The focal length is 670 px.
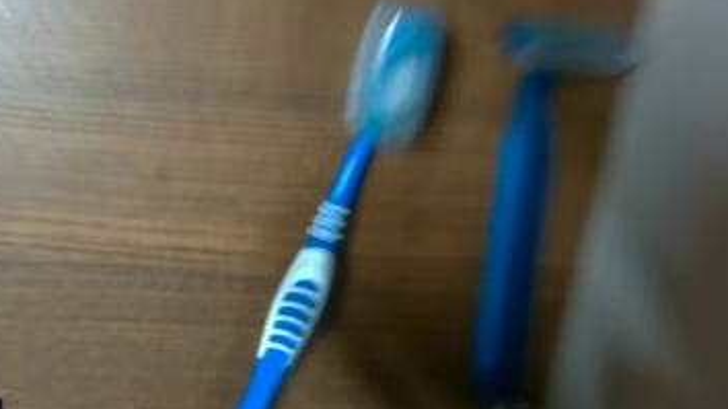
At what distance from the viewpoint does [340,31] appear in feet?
0.62

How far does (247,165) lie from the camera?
0.634 feet

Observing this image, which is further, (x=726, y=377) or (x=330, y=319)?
(x=726, y=377)

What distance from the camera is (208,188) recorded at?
0.635 ft

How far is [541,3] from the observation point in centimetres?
19.4

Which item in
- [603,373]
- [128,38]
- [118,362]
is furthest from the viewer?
[603,373]

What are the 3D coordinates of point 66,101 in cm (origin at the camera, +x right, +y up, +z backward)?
(-8.6, 3.0, -18.2)

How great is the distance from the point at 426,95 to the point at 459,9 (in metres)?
0.03

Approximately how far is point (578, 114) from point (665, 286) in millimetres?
61

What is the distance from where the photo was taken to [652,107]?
0.20 m

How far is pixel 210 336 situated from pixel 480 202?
0.299ft

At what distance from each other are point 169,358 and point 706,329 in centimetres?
16.6

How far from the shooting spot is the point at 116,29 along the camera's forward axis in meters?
0.18

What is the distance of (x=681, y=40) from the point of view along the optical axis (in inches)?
7.92

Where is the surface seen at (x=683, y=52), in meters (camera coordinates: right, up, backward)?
(0.087, 0.043, -0.202)

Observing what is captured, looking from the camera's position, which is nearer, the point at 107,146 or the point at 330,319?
the point at 107,146

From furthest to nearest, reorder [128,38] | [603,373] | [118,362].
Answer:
1. [603,373]
2. [118,362]
3. [128,38]

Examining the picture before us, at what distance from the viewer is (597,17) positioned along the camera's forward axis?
197 mm

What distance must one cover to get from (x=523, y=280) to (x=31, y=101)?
156 millimetres

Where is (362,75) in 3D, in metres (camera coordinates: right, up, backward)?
(-0.001, 0.037, -0.191)

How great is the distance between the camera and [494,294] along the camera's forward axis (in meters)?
0.21

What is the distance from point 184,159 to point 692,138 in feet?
0.48

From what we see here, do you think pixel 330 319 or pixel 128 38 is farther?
pixel 330 319
